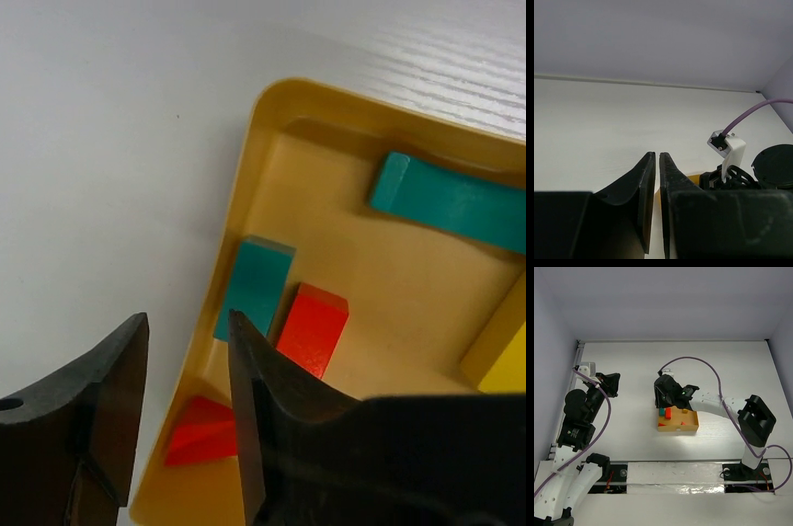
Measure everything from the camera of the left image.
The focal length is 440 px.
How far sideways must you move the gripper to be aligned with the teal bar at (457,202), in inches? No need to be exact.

Just about 4 inches right.

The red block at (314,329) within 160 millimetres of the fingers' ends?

yes

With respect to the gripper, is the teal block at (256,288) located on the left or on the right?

Right!

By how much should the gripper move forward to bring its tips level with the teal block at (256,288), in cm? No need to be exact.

That'd be 4 centimetres.

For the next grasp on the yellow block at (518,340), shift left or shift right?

Right!

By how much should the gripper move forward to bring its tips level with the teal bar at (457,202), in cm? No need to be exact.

I'd say 6 centimetres.

